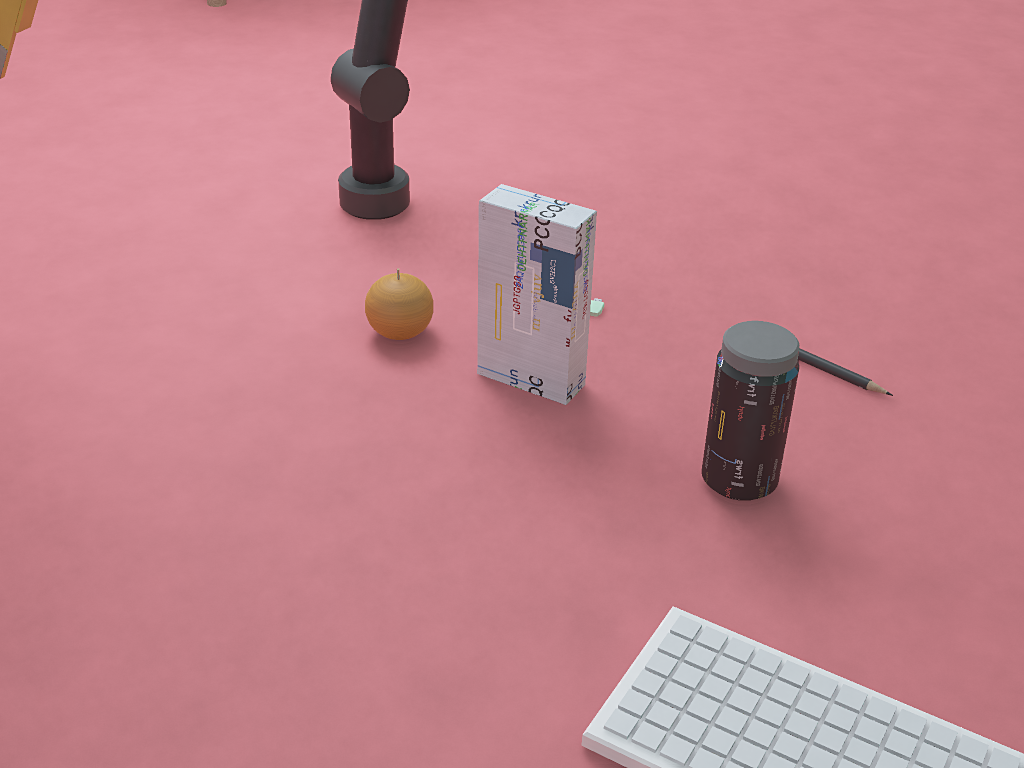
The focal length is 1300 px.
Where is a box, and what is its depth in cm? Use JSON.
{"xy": [534, 291], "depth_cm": 105.0}
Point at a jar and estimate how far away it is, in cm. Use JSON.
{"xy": [750, 410], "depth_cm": 94.3}
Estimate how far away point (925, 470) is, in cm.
103.4
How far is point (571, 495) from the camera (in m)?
0.999
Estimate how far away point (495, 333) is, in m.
1.095
